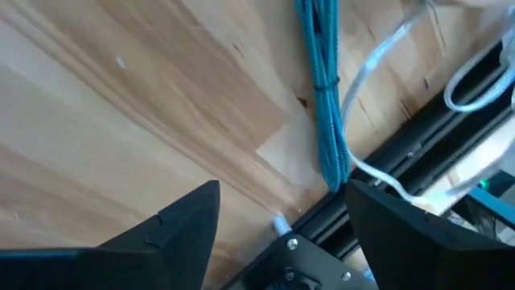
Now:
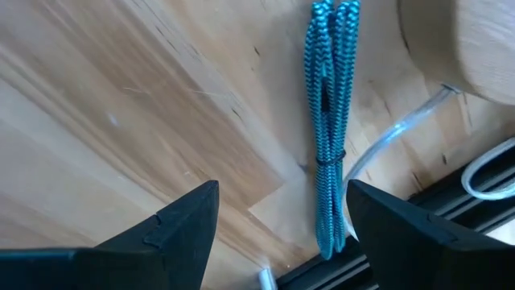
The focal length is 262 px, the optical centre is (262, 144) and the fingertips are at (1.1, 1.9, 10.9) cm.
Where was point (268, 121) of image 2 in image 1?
[267, 54]
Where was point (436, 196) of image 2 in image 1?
[424, 120]
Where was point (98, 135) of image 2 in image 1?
[107, 80]
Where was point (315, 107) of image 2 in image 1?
[308, 28]
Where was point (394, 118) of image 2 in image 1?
[377, 42]
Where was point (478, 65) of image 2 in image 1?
out of view
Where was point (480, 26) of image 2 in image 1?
out of view
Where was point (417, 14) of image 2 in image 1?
out of view
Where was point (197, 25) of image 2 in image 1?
out of view
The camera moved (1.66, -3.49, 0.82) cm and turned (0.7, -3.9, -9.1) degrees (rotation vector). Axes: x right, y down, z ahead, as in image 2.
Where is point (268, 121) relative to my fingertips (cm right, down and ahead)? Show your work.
Same point in image 1: (267, 54)
Lens distortion: small
With the camera's turn undone = (267, 54) rotated by (-0.7, 3.9, 9.1) degrees = (299, 60)
Parallax in y = 60 − 121 = -61 px
Pixels from centre = 60 − 144 = -84 px
Depth = (focal length × move down − pixels from centre × move ahead) / parallax = (262 × (-3.49) − (-84) × 0.82) / (-61) = (-914.38 − (-68.88)) / (-61) = -845.5 / (-61) = 13.9 cm
Right of the camera = (x − centre x) × depth / focal length = (268 − 262) × 13.9 / 262 = 0.3 cm
Down from the camera = (y − centre y) × depth / focal length = (121 − 144) × 13.9 / 262 = -1.2 cm
Offset = (right, down, depth) − fingertips = (0.3, -1.2, 13.9) − (1.1, 1.9, 10.9) = (-0.8, -3.1, 3.0) cm
If I closed now, would that point be between the fingertips? no
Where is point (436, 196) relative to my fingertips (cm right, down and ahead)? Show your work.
Same point in image 1: (424, 120)
Lens distortion: small
With the camera's turn undone = (424, 120) rotated by (-0.7, 3.9, 9.1) degrees = (451, 151)
Parallax in y = 151 − 196 = -45 px
Pixels from centre = 151 − 144 = 7 px
Depth = (focal length × move down − pixels from centre × move ahead) / parallax = (262 × (-3.49) − 7 × 0.82) / (-45) = (-914.38 − 5.74) / (-45) = -920.12 / (-45) = 20.4 cm
Right of the camera ≈ 13.7 cm
Down from the camera ≈ 4.1 cm
Offset = (right, down, depth) − fingertips = (13.7, 4.1, 20.4) − (1.1, 1.9, 10.9) = (12.6, 2.2, 9.5) cm
If I closed now, would that point be between the fingertips? no
